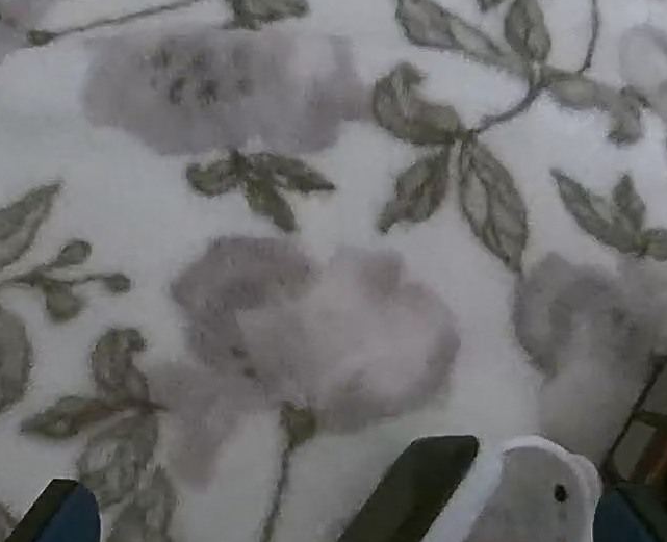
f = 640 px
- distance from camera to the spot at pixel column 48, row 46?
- Approx. 16.2 centimeters
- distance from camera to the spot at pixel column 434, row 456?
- Approx. 12.7 centimeters
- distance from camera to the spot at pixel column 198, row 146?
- Approx. 16.5 centimeters
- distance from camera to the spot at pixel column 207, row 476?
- Approx. 13.5 centimeters
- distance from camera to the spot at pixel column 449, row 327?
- Approx. 15.6 centimeters
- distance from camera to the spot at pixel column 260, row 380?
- Approx. 14.5 centimeters
